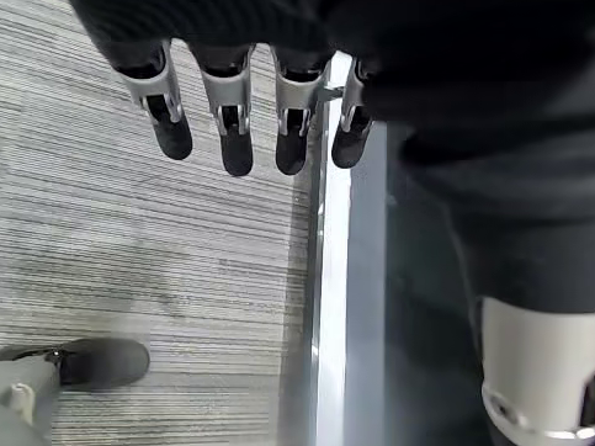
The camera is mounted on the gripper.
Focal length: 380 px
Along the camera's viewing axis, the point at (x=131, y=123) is 546 mm out.
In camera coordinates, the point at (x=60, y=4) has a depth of 537 mm.
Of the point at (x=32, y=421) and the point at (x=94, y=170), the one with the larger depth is the point at (x=94, y=170).
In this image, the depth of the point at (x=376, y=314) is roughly 499 mm.
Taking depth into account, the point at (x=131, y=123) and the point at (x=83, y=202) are 131 mm apart.
